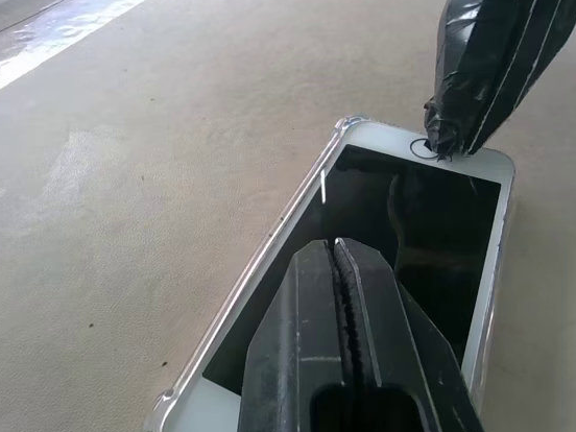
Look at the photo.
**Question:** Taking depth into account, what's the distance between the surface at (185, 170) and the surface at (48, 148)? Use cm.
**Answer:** 5.0 cm

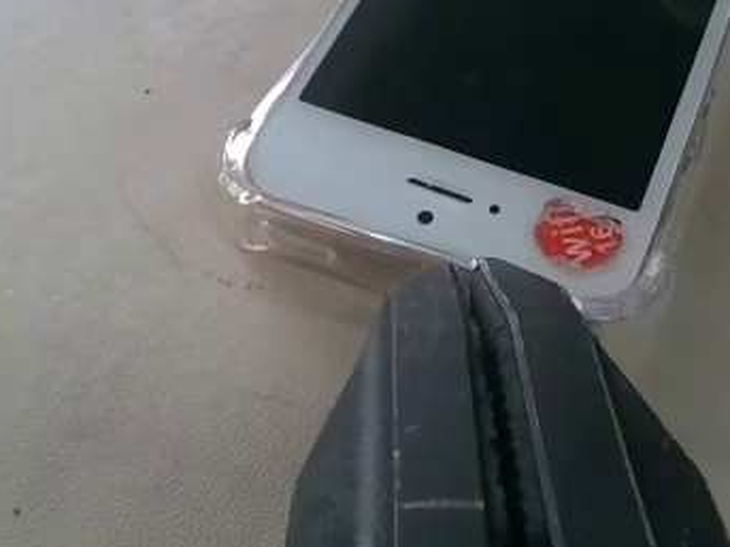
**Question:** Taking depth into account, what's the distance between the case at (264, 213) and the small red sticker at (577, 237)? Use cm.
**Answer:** 4.2 cm

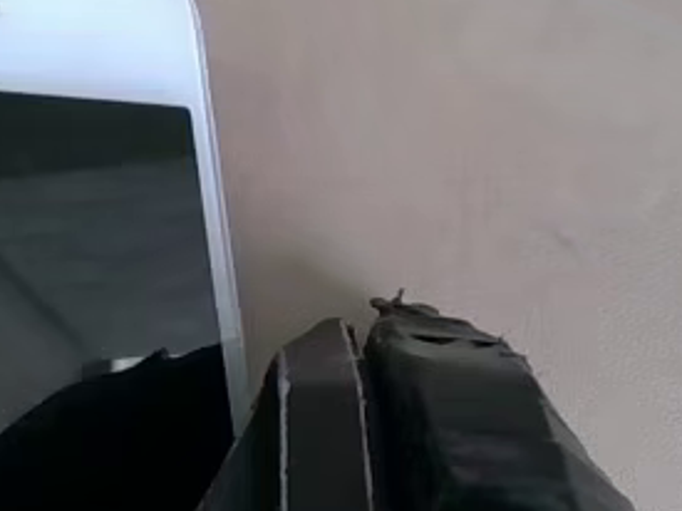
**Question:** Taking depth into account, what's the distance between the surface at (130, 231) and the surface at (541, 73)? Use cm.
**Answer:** 5.5 cm

